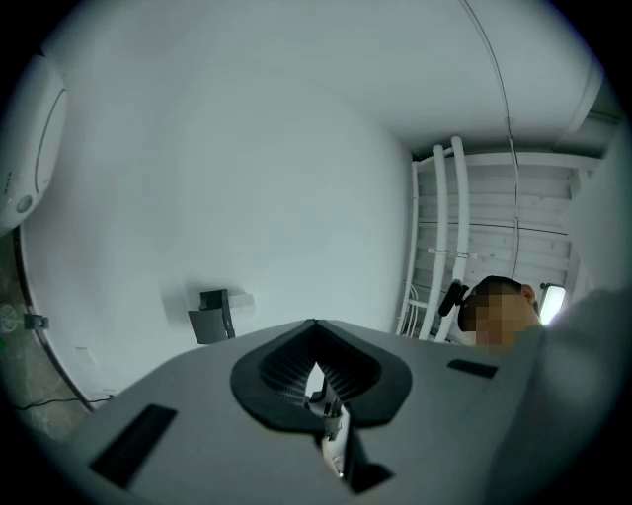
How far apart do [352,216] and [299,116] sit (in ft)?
1.75

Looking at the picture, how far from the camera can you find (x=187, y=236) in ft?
1.25

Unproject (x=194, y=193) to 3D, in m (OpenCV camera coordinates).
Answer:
(-0.388, -0.183, 0.374)

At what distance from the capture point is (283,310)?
61.0 cm

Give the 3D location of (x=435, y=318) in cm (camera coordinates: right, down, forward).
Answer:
(103.3, 58.0, 103.0)

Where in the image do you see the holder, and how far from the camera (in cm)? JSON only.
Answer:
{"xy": [211, 314], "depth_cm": 37.7}

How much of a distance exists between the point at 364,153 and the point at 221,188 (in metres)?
0.77

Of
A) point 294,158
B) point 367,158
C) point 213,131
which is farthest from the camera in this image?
point 367,158

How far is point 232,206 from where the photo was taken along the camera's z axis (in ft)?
1.47

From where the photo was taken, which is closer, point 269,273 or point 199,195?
point 199,195

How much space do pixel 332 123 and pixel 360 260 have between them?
2.472 ft

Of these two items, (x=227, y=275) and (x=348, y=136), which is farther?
(x=348, y=136)

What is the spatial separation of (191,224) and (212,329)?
341mm

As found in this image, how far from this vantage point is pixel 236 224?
466mm

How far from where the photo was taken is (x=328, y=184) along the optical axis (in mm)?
645

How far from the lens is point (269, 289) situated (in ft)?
1.85

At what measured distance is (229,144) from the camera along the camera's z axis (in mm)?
399

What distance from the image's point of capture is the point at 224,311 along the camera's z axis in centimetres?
40.2
